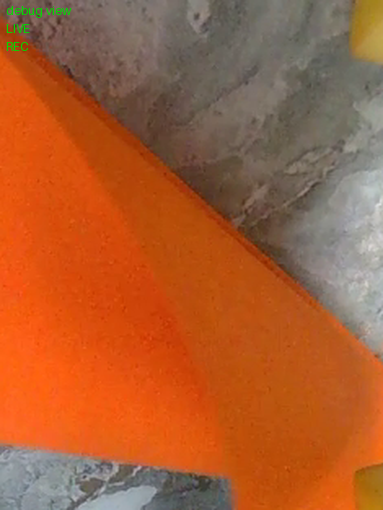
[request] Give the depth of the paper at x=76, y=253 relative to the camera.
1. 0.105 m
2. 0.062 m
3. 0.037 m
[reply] 1
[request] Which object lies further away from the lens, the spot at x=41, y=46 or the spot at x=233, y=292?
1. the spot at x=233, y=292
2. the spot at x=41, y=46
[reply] 1
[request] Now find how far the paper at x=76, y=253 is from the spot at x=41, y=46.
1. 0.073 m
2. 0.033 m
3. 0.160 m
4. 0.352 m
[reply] 2
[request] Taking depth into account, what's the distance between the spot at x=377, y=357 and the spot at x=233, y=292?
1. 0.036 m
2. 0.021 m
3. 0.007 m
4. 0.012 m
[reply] 1
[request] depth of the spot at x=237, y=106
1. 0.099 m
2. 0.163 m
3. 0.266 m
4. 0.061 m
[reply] 1
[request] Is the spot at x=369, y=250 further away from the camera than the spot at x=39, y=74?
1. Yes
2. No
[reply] 1
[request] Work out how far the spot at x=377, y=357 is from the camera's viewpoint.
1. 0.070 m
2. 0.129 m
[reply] 2
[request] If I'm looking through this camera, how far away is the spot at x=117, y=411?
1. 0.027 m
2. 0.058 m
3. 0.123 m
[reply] 3
